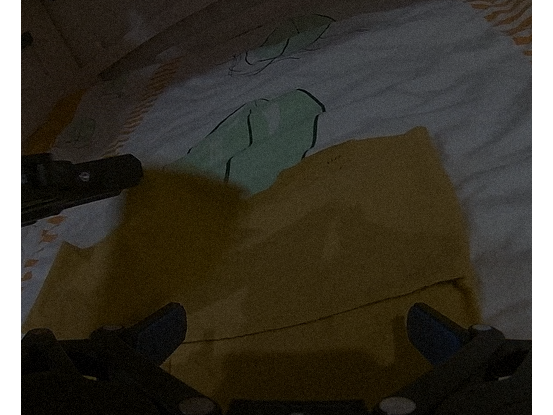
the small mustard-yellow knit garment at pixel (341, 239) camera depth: 202 mm
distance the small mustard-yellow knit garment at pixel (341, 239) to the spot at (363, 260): 24 mm
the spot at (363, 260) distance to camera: 182 mm
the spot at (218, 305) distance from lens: 213 mm
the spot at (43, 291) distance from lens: 353 mm
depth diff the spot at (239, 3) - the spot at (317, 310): 769 mm
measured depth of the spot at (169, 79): 863 mm
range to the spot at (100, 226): 421 mm
